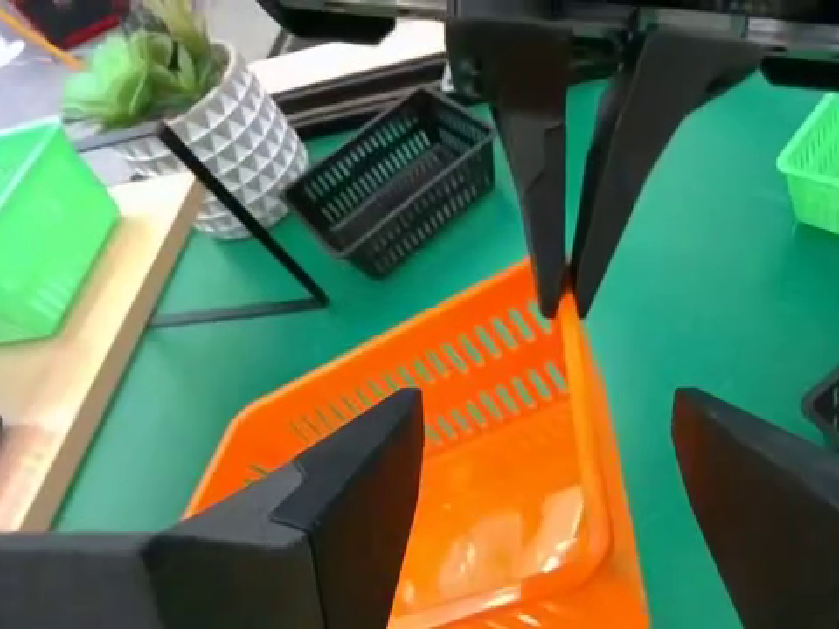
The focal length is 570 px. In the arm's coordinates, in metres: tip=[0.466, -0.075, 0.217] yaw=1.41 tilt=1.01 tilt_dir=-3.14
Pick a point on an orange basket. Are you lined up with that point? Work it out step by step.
Orange basket: at (479, 373)
Where the gripper would land, going straight down: (635, 613)
Offset right in the picture ≈ -0.039 m
Offset up in the picture ≈ 0.063 m
Picture right, in the arm's axes = (cos(yaw), sin(yaw)) = (cos(1.41), sin(1.41)) = (0.160, 0.987)
Picture up, in the arm's axes = (-sin(yaw), cos(yaw)) = (-0.987, 0.160)
Move = offset right × picture right + offset up × picture up = -0.039 × (0.160, 0.987) + 0.063 × (-0.987, 0.160) = (-0.068, -0.028) m
Target = tip + move = (0.466, -0.075) + (-0.068, -0.028) = (0.398, -0.103) m
Length of the move = √((-0.068)² + (-0.028)²) = 0.074 m
Lined up (within 0.02 m)? 0.074 ≥ 0.02, so no
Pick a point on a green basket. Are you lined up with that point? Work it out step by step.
Green basket: at (25, 207)
Where the gripper would land, going straight down: (635, 613)
Offset right in the picture ≈ -0.252 m
Offset up in the picture ≈ 0.157 m
Picture right, in the arm's axes = (cos(yaw), sin(yaw)) = (cos(1.41), sin(1.41)) = (0.160, 0.987)
Picture up, in the arm's axes = (-sin(yaw), cos(yaw)) = (-0.987, 0.160)
Move = offset right × picture right + offset up × picture up = -0.252 × (0.160, 0.987) + 0.157 × (-0.987, 0.160) = (-0.195, -0.224) m
Target = tip + move = (0.466, -0.075) + (-0.195, -0.224) = (0.271, -0.299) m
Length of the move = √((-0.195)² + (-0.224)²) = 0.297 m
Lined up (within 0.02 m)? 0.297 ≥ 0.02, so no
